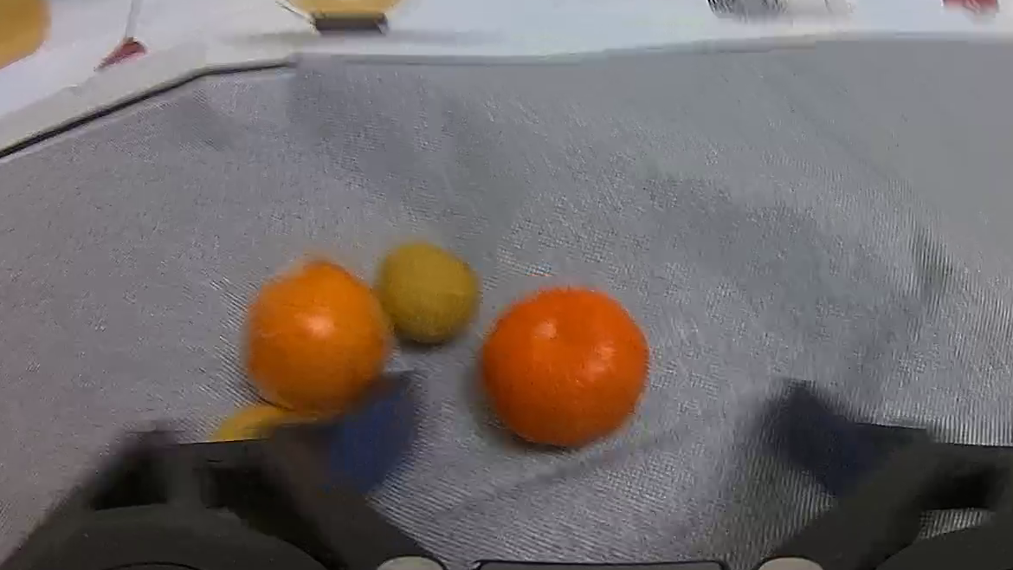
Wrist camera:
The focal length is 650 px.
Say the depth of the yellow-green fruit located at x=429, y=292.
0.153 meters.
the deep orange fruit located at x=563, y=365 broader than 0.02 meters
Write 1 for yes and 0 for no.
1
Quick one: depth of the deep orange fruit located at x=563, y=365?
0.131 meters.
